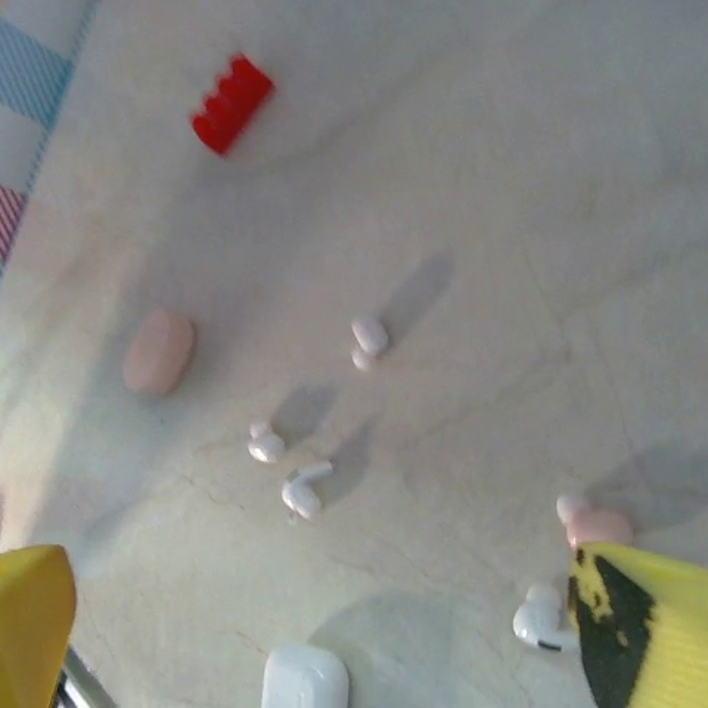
(1) Suppose the image is mirrored so that its top and bottom trade places. Is the pink case @ <158, 351> then on the right or left side?
Solution: left
(2) Would the left arm have the shorter reach to the red block @ <232, 103>, if arms stood at the photo's left and right edges?
Solution: yes
